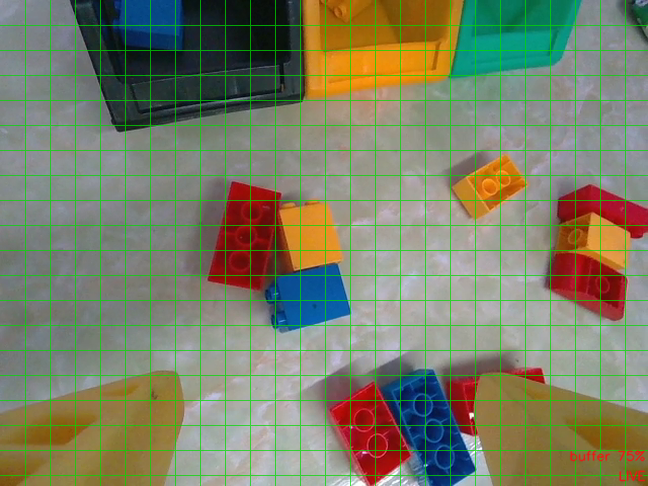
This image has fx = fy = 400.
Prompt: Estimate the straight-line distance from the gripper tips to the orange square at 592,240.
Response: Around 291 mm to the orange square at 592,240.

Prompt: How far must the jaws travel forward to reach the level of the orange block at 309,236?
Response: That'd be 144 mm.

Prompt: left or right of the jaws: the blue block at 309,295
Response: left

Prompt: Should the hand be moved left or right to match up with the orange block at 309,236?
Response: For the orange block at 309,236, it's left.

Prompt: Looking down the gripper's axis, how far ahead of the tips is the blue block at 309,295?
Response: I'd say 118 mm.

